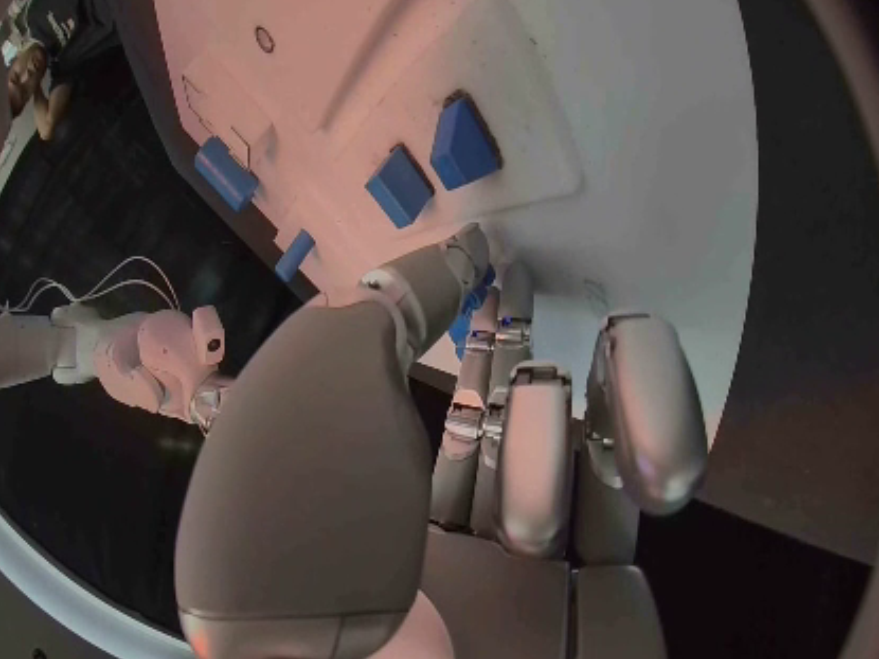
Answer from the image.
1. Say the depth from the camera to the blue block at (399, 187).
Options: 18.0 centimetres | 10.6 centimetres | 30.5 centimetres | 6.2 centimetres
10.6 centimetres
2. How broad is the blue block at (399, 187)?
2.0 centimetres
